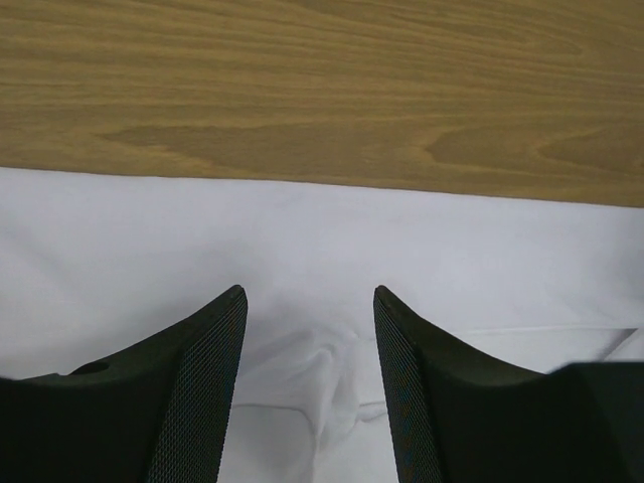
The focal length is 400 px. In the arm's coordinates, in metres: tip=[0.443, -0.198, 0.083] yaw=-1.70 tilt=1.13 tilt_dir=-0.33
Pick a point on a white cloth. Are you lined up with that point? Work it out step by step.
White cloth: pixel (111, 257)
Spot straight below the gripper: (267, 305)
Error right in the image ~ -0.074 m
Error up in the image ~ 0.021 m
Image right, in the arm's axes = (cos(yaw), sin(yaw)) = (cos(-1.70), sin(-1.70)) = (-0.129, -0.992)
Image up, in the arm's axes = (-sin(yaw), cos(yaw)) = (0.992, -0.129)
Move = error right * image right + error up * image up = -0.074 * (-0.129, -0.992) + 0.021 * (0.992, -0.129) = (0.030, 0.071) m
Goal = tip + move = (0.443, -0.198) + (0.030, 0.071) = (0.473, -0.127) m
Length of the move = sqrt(0.030**2 + 0.071**2) = 0.077 m
Lined up (within 0.02 m)? 0.077 >= 0.02, so no
